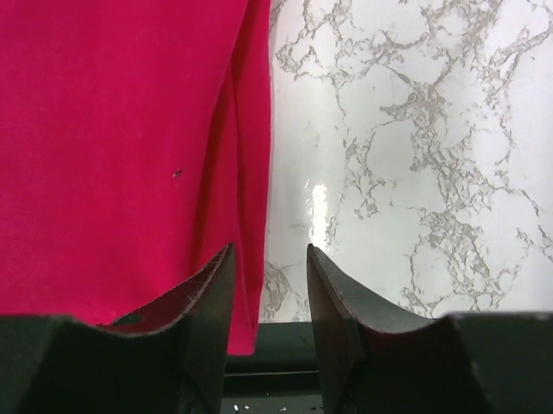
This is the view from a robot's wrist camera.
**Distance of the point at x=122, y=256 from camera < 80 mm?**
No.

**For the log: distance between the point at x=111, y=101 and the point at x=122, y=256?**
75 mm or so.

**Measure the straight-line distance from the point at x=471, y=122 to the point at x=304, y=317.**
It's about 136 mm.

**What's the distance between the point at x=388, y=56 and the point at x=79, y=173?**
Somewhere around 165 mm.

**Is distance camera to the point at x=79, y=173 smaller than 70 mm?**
No.

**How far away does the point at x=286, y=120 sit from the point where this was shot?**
I'd estimate 173 mm.

